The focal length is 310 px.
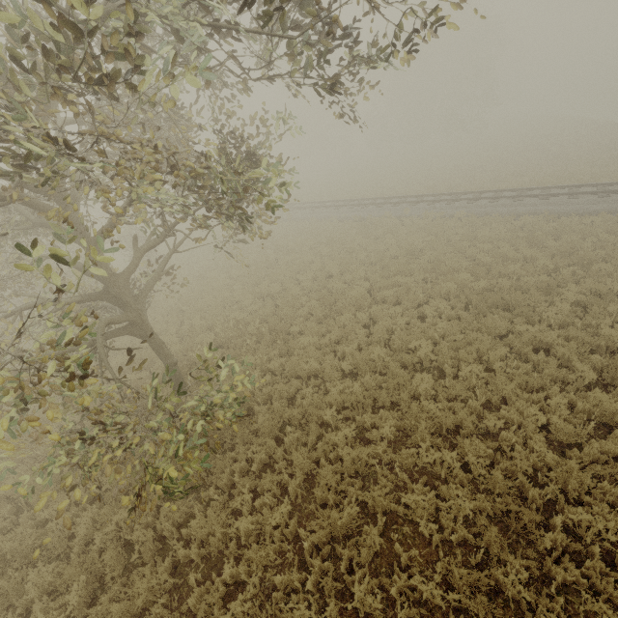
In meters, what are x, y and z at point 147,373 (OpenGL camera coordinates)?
(-5.88, -2.33, -11.23)

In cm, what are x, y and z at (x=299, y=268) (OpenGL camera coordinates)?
(-49, 215, -1661)

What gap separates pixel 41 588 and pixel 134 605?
2.38 meters

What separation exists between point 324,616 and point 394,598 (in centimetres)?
116

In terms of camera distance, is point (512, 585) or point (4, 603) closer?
point (512, 585)

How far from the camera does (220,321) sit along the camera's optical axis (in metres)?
12.9

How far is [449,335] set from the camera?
9797mm

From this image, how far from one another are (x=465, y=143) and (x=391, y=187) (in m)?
23.7

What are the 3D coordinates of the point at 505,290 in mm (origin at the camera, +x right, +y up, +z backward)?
(7134, 684, -11219)

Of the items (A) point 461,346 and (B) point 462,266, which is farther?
(B) point 462,266

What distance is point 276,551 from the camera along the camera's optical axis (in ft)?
19.1

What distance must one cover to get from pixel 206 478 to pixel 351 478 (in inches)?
135

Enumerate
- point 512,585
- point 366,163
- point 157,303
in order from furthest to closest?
point 366,163 > point 157,303 > point 512,585

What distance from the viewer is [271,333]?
40.0ft

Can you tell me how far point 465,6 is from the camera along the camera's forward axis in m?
34.5

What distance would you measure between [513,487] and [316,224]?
2040cm

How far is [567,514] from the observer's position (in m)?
5.23

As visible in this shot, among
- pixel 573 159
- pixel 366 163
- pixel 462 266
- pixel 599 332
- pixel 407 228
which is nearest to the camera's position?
pixel 599 332

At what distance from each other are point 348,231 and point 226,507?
17315mm

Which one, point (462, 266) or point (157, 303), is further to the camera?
point (157, 303)

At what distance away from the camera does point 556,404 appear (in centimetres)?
697

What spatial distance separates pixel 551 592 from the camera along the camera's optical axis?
15.4 ft

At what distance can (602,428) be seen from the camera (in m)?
6.61
